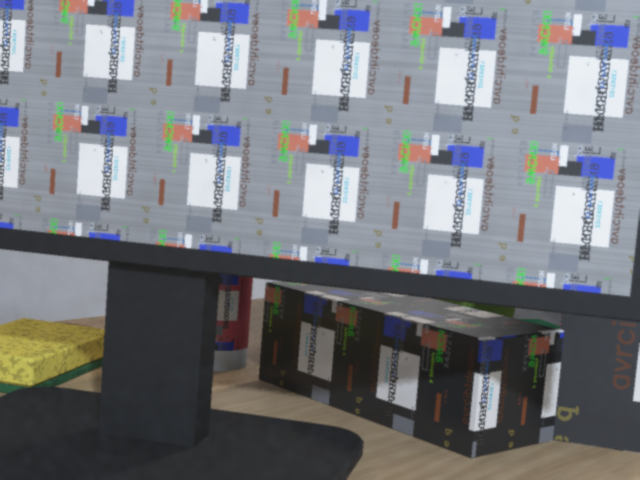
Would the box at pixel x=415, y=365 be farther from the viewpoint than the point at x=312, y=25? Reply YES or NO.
YES
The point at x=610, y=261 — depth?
52.6 centimeters
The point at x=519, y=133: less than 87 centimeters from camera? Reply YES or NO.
YES
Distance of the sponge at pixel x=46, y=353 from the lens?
71.7 centimeters
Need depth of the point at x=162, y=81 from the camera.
56.8 centimeters
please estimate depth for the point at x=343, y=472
57.6 centimeters
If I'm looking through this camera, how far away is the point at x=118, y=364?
59.9 centimeters
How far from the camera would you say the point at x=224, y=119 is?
56.2 centimeters
